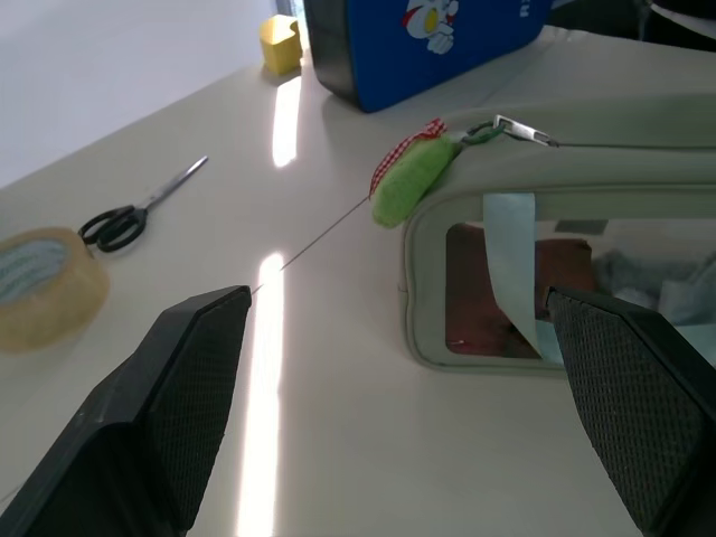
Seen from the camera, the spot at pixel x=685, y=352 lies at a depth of 7 cm.
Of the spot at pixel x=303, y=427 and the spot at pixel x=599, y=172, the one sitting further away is the spot at pixel x=303, y=427.
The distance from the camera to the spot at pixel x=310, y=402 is 30 cm.
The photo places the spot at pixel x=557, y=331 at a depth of 10 cm.
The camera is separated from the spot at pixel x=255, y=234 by 43 cm.
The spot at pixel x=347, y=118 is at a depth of 57 cm.
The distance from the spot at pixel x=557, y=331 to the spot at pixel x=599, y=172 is 13 cm.
